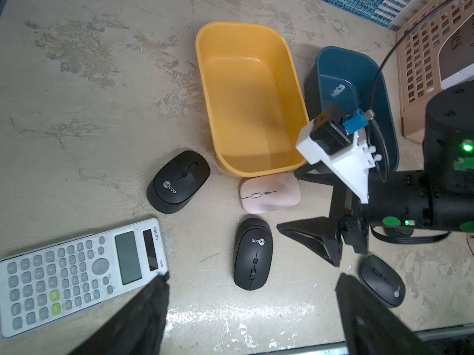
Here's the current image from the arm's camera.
the side black mouse at pixel (382,279) distance from fingertips: 14.5 inches
the white calculator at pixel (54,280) offset from gripper (L/R): 9.3 inches to the left
